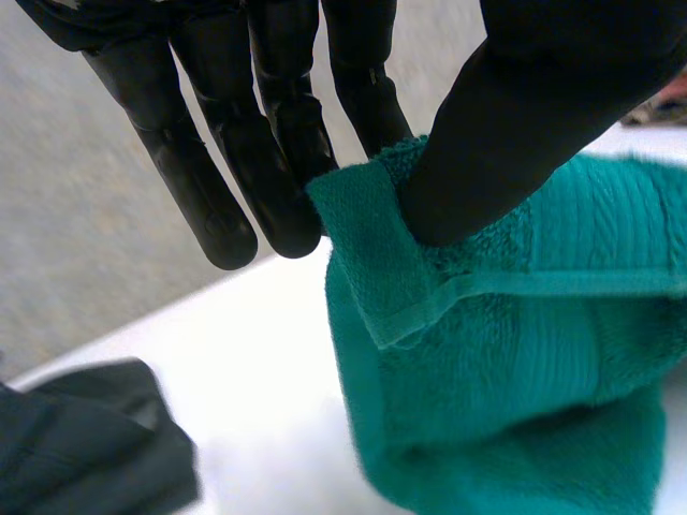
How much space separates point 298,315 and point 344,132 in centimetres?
35.3

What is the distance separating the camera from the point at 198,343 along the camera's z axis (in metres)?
0.531

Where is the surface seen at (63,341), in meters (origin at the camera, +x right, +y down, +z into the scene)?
(-0.411, 0.118, 0.611)

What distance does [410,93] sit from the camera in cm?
73.8

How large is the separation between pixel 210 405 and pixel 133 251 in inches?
13.09

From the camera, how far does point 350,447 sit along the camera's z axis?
286 mm

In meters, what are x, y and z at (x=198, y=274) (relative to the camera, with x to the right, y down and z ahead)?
(-0.231, 0.021, 0.664)

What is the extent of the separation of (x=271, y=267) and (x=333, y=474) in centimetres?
46.9

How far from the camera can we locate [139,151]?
0.595 metres

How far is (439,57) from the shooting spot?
2.439 ft

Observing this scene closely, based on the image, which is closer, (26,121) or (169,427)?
(169,427)

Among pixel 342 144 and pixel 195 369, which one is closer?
pixel 195 369

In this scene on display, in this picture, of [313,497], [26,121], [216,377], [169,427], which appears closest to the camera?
[313,497]

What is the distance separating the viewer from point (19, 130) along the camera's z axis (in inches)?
21.16

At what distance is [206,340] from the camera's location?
0.529m

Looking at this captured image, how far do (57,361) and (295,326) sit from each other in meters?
0.397

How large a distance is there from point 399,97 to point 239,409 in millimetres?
585

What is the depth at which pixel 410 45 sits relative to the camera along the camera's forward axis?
71.8cm

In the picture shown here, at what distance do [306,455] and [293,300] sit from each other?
271 millimetres

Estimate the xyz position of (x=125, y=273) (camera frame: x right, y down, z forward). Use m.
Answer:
(-0.326, 0.018, 0.623)

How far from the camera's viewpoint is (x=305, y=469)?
0.282 metres

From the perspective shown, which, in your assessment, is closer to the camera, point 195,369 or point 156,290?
point 195,369

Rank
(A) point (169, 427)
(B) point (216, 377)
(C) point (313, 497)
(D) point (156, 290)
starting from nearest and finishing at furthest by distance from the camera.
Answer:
(C) point (313, 497) → (A) point (169, 427) → (B) point (216, 377) → (D) point (156, 290)
